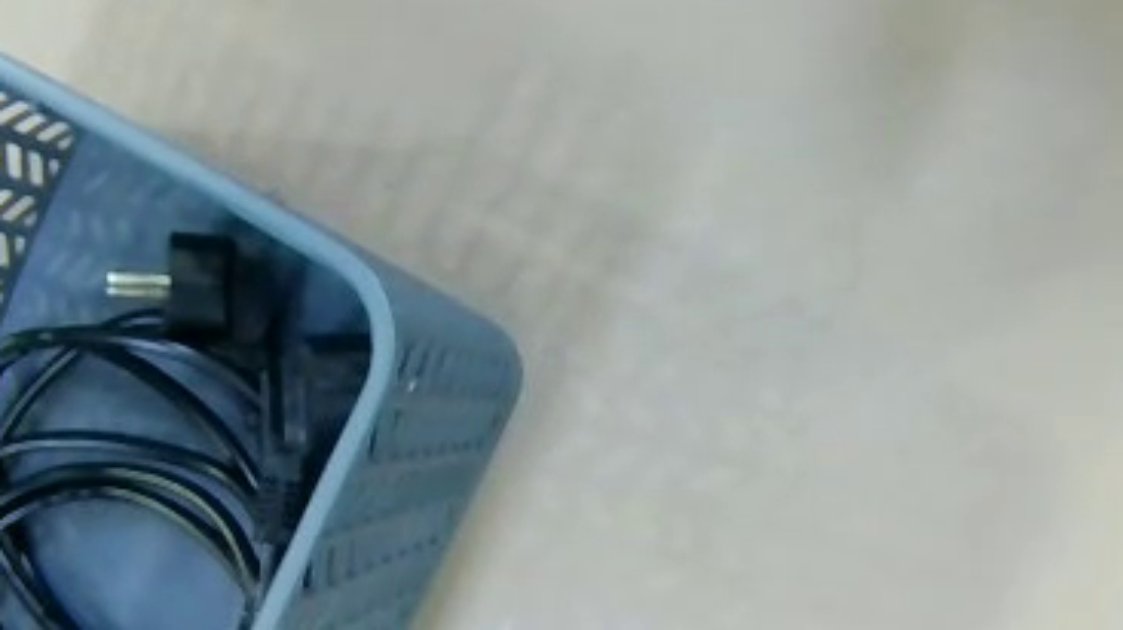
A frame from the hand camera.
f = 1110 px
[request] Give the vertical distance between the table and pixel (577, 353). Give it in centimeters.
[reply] 0.0
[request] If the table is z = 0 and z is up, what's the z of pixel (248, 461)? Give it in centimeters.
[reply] 1.7
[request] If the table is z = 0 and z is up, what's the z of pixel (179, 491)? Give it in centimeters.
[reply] 2.4
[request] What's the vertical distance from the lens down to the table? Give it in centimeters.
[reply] 33.7
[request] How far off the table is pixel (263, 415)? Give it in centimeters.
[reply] 1.8
